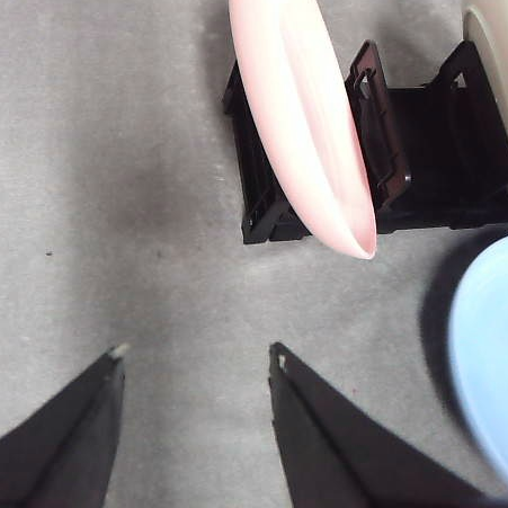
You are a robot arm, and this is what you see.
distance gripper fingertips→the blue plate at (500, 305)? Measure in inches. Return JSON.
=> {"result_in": 12.8}
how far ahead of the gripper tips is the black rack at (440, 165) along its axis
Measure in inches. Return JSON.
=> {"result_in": 10.8}
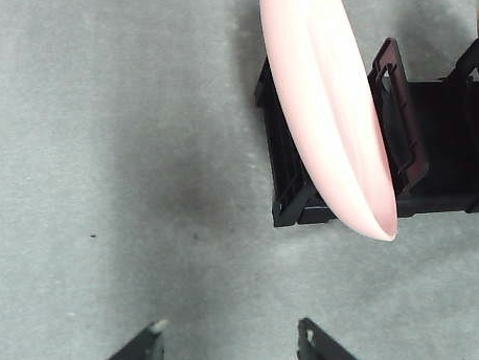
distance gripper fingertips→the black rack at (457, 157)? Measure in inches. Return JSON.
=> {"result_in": 12.8}
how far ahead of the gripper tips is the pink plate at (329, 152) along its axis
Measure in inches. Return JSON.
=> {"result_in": 4.8}
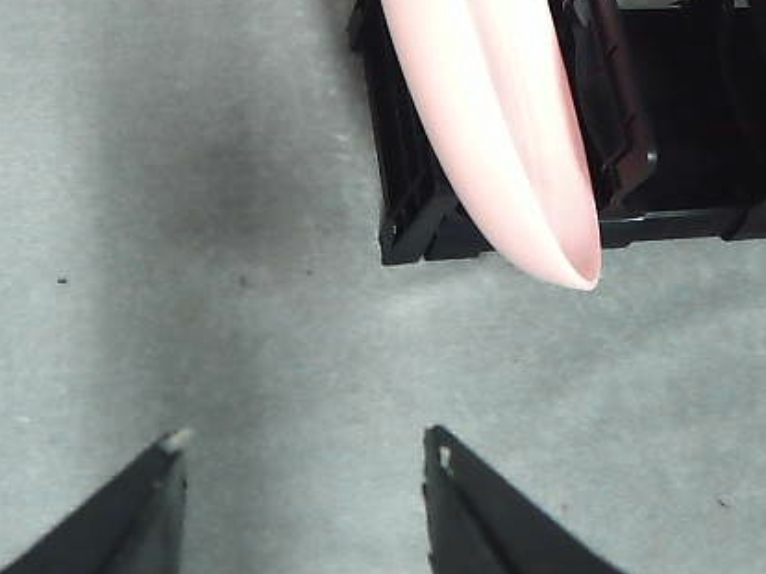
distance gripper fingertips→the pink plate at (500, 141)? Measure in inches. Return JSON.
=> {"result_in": 5.2}
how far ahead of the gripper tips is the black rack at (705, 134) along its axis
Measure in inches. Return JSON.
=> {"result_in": 10.8}
